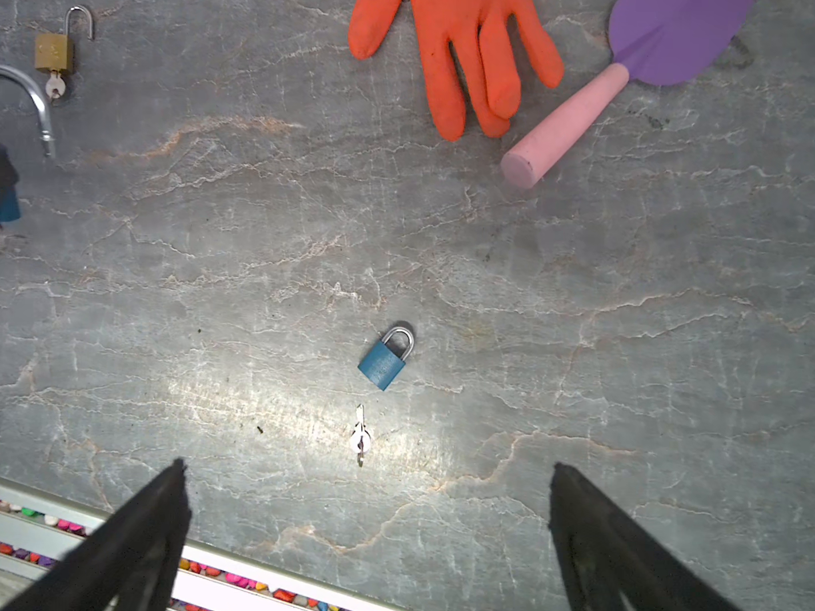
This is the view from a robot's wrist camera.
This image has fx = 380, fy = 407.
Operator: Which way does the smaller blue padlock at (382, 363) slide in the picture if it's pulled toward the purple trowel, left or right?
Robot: right
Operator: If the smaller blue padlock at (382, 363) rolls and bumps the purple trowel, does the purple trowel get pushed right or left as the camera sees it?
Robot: right
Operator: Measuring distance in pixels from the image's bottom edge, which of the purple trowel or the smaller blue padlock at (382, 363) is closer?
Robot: the smaller blue padlock
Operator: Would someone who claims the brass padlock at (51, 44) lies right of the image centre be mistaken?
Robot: yes
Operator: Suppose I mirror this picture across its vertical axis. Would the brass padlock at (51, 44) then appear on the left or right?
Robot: right
